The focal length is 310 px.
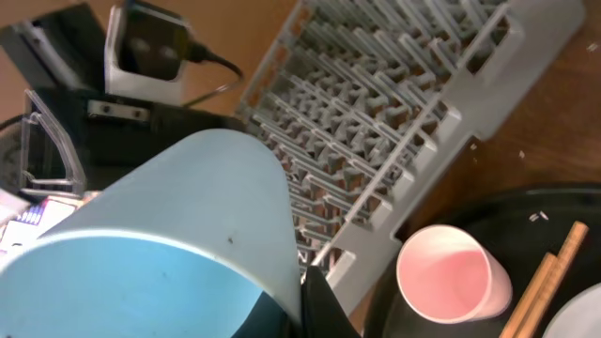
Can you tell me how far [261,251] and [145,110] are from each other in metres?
0.20

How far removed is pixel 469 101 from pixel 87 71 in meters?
0.35

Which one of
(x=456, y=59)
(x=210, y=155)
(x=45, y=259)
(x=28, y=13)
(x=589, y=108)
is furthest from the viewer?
(x=28, y=13)

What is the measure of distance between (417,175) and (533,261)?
12.7 cm

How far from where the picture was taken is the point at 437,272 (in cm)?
29.3

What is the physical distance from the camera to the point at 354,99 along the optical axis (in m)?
0.54

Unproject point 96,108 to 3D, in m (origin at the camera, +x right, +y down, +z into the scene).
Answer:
(-0.138, -0.041, 0.207)

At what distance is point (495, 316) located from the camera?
0.28m

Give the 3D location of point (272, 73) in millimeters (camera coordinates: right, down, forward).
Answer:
(-58, -218, 702)

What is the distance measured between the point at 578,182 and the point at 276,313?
30.9 cm

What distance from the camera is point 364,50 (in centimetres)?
53.4

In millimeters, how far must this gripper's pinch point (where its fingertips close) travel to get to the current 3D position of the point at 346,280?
291

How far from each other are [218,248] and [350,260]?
0.32 meters

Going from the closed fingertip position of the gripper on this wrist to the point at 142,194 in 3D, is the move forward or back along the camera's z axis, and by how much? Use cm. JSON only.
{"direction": "back", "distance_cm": 2.3}

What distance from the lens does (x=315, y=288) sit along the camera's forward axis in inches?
2.94

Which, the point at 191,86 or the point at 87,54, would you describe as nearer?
the point at 87,54

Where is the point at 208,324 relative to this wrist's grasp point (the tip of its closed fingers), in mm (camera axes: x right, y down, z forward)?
(-33, 23, 18)

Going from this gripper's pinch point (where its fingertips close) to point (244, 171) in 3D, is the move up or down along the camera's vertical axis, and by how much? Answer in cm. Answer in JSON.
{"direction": "up", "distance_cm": 3.4}

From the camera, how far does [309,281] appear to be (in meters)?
0.08

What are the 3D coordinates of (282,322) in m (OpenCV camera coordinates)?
(-0.003, 0.031, 0.061)

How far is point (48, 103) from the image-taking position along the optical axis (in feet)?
0.55

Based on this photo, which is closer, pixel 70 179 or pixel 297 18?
pixel 70 179

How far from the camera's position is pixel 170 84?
0.23 meters

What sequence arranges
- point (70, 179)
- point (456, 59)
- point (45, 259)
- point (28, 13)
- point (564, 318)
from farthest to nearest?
1. point (28, 13)
2. point (456, 59)
3. point (564, 318)
4. point (70, 179)
5. point (45, 259)

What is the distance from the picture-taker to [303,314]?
73 mm

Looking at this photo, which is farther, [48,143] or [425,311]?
[425,311]

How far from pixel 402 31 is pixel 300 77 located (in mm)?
255
